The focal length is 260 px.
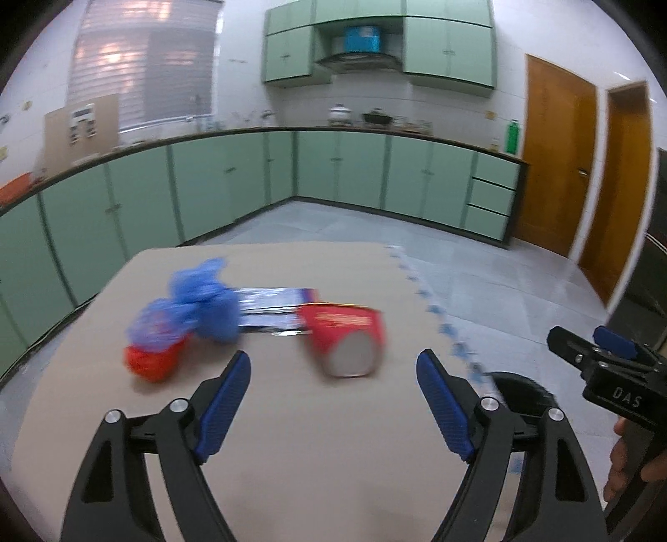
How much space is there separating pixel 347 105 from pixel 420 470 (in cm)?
285.9

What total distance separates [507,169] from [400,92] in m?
1.276

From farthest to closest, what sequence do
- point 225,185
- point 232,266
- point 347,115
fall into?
point 347,115, point 225,185, point 232,266

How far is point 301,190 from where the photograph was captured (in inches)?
94.53

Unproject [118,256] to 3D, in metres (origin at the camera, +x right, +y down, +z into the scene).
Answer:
(-1.217, -0.152, 1.055)

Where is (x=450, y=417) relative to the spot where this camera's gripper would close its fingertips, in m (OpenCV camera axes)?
(0.040, 0.011, -0.059)

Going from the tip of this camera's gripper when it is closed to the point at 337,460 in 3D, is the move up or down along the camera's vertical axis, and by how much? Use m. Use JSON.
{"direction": "down", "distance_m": 0.099}

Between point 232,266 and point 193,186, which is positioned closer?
point 232,266

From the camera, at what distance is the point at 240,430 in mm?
174

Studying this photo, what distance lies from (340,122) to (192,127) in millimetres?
1343

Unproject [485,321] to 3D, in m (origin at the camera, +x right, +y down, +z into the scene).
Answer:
(0.708, 0.176, 1.029)

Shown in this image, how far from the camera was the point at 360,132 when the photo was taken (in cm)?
185.7

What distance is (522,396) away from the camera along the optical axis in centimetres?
41.9

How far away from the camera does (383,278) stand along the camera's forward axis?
36.8 centimetres

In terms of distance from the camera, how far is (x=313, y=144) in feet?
6.880

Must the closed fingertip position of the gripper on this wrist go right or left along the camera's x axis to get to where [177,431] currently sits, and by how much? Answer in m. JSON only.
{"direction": "left", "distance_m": 0.046}

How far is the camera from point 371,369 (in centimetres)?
22.6

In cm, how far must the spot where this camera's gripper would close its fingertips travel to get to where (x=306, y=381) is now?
11.0

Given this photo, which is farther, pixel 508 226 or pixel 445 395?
pixel 508 226

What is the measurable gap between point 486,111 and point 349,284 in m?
2.460

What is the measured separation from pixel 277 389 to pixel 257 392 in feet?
0.061

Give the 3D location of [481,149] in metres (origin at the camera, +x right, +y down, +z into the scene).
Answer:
(1.108, -1.002, 1.484)

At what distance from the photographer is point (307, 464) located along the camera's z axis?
15.5 cm

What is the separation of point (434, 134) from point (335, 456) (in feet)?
8.452

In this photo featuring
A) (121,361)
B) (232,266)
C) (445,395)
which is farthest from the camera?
(232,266)

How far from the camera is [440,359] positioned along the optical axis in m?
0.242

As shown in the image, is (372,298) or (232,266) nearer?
(372,298)
